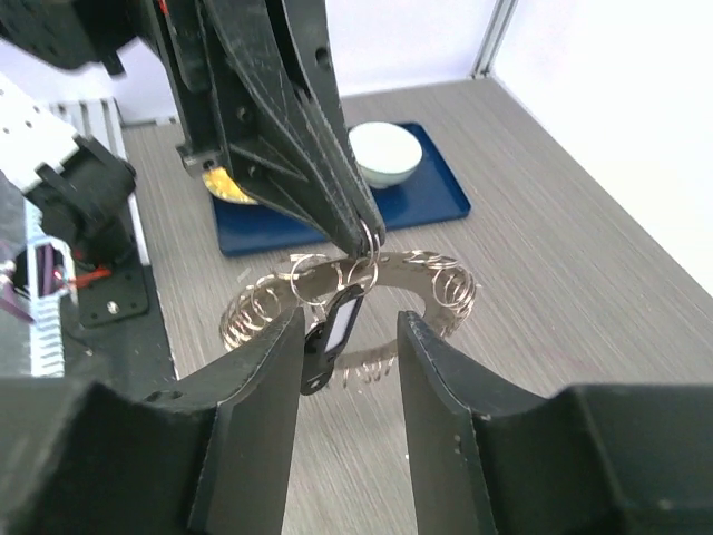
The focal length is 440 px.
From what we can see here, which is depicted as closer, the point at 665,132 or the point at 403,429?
the point at 403,429

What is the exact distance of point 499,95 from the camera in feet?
2.769

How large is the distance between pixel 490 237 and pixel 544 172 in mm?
197

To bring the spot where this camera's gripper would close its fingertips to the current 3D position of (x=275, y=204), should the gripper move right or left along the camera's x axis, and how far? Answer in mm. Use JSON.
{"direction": "left", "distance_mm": 37}

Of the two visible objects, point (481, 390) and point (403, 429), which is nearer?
point (481, 390)

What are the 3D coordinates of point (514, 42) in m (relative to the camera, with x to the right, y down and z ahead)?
(0.306, -0.440, 0.850)

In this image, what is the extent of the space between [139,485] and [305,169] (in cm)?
14.9

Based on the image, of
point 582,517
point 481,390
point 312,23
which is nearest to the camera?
point 582,517

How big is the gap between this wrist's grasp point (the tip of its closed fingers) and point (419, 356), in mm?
52

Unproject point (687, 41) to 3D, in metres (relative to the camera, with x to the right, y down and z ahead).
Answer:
(0.444, -0.303, 0.583)

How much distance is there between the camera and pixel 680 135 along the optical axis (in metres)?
0.618

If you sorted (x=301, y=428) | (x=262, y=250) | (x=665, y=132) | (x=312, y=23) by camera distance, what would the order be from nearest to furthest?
(x=312, y=23)
(x=301, y=428)
(x=262, y=250)
(x=665, y=132)

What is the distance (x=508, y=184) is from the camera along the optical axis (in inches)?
27.26

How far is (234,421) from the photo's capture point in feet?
0.213

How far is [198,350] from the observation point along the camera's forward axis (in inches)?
18.40

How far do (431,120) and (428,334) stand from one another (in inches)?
28.12

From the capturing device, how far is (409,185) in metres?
0.657

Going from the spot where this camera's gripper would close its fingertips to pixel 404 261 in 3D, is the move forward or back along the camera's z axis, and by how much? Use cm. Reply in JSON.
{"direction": "forward", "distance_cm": 3.9}

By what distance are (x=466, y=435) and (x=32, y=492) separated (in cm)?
4.6

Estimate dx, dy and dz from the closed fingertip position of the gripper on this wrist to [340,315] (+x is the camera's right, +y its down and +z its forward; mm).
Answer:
(-5, 4, 49)

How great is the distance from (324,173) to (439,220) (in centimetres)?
45.8

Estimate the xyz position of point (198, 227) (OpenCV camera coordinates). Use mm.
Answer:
(-206, -51, 564)

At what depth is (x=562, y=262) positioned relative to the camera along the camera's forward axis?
0.608m

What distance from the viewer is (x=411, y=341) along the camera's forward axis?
113 mm

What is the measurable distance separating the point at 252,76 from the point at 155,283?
15.96 inches

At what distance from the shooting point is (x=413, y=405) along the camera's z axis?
105 millimetres
